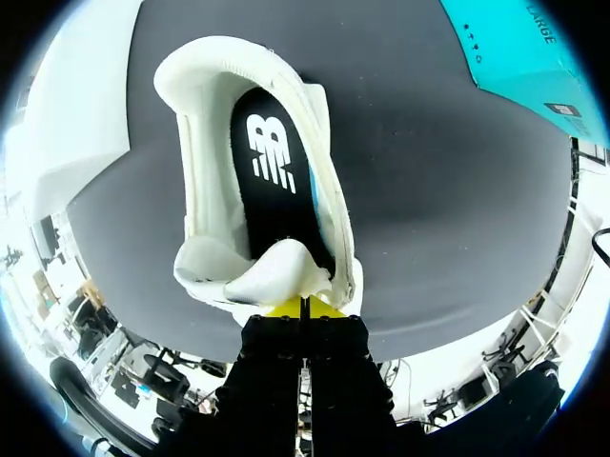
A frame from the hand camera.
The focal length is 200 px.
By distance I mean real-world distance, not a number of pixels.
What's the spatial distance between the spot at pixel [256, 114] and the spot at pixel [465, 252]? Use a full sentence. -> Going straight from the spot at pixel [256, 114] to the spot at pixel [465, 252] covers 26.1 centimetres.
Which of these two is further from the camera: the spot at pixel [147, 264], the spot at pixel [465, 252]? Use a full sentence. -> Of the two, the spot at pixel [147, 264] and the spot at pixel [465, 252], the farther is the spot at pixel [147, 264].
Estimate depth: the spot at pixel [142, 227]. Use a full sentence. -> From where the picture was taken, the spot at pixel [142, 227] is about 20.7 centimetres away.
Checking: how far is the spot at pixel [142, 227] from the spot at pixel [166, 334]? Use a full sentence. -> The distance of the spot at pixel [142, 227] from the spot at pixel [166, 334] is about 26.1 centimetres.
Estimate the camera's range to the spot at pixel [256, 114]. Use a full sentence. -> The distance between the camera and the spot at pixel [256, 114] comes out to 12.0 centimetres.
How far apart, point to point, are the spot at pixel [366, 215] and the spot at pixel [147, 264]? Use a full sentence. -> The vector from the spot at pixel [366, 215] to the spot at pixel [147, 264] has a length of 30.5 centimetres.
